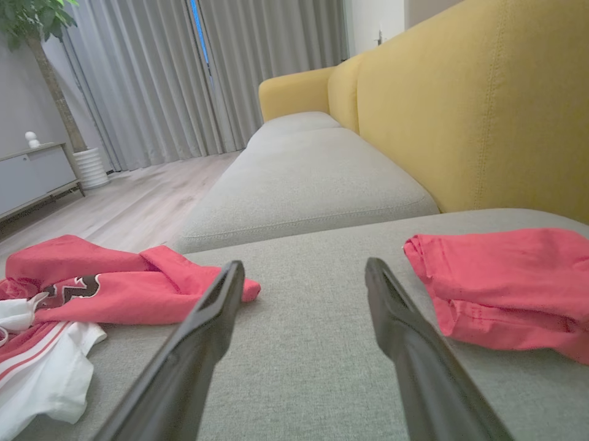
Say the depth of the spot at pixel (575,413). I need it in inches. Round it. 6 in.
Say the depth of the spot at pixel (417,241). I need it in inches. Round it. 11 in.
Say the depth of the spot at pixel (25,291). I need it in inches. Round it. 13 in.
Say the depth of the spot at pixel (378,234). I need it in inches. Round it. 16 in.
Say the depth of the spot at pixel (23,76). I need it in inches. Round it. 107 in.
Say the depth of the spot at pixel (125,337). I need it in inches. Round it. 11 in.
